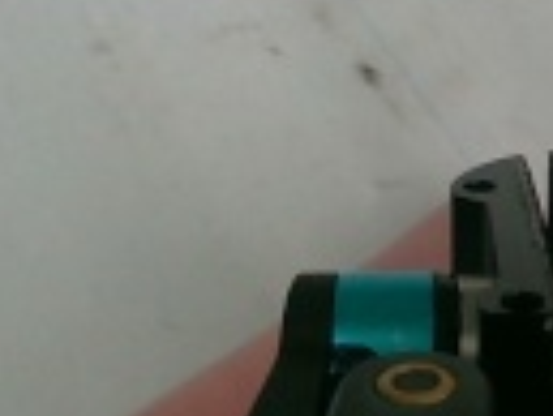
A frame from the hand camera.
Question: the surface at 182,152 further than 7 cm from cam
(yes/no)
Answer: yes

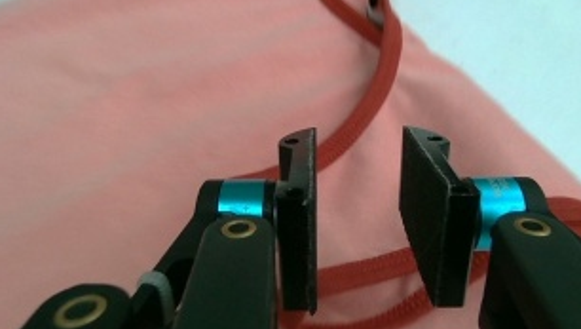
Question: the surface at 158,141 further than 8 cm from cam
(yes/no)
Answer: yes

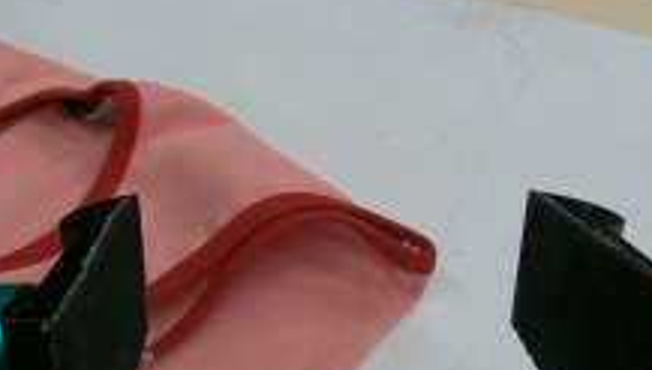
Question: the surface at 25,368 further than 4 cm from cam
(yes/no)
Answer: yes

